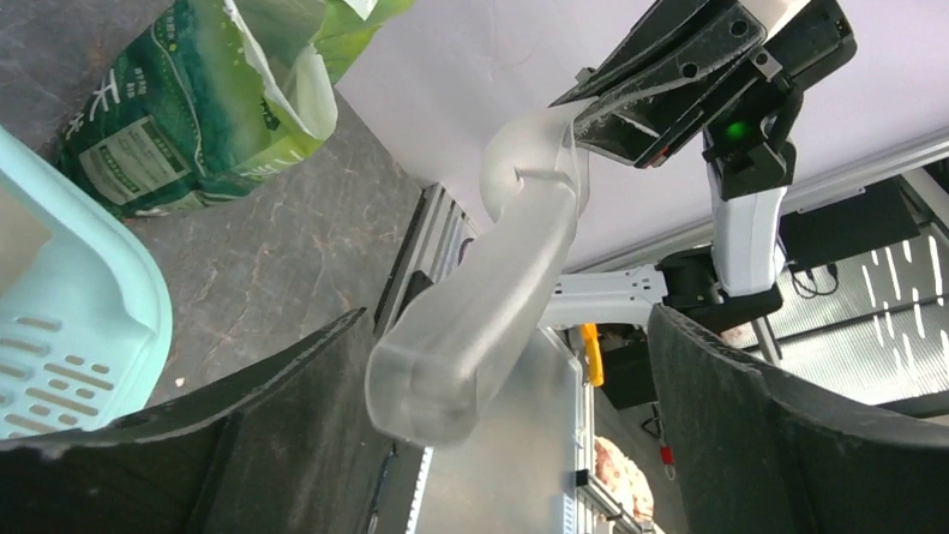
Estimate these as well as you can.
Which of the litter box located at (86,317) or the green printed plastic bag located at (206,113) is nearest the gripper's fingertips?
I'd say the litter box.

